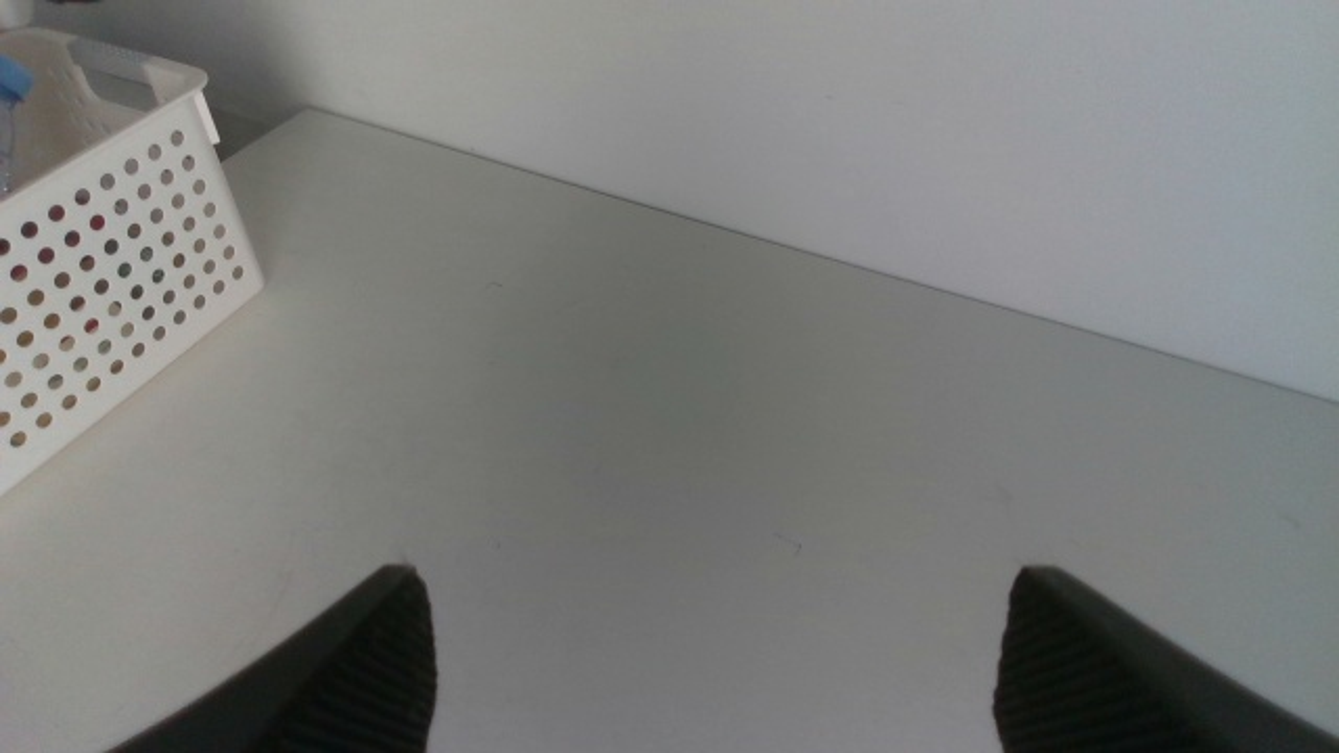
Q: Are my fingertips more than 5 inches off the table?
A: yes
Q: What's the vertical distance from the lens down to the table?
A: 15.1 inches
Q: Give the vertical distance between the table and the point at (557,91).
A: 2.9 inches
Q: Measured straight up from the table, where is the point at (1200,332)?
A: 0.7 inches
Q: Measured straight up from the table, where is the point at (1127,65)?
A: 6.3 inches
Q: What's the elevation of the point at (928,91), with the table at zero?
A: 5.0 inches
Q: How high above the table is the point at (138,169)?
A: 4.8 inches
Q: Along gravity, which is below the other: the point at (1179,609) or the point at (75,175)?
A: the point at (1179,609)
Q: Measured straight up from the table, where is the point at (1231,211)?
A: 3.7 inches
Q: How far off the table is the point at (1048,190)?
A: 3.3 inches
